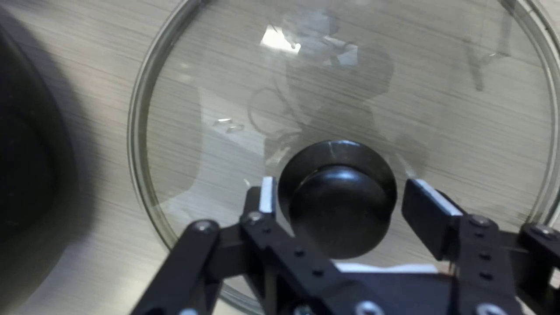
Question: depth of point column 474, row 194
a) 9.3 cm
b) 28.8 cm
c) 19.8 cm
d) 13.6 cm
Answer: c) 19.8 cm

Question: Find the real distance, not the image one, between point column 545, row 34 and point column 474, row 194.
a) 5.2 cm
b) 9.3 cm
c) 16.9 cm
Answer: b) 9.3 cm

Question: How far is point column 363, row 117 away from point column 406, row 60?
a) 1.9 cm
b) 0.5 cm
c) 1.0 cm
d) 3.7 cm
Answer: d) 3.7 cm

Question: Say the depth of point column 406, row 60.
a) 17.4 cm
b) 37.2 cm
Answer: a) 17.4 cm

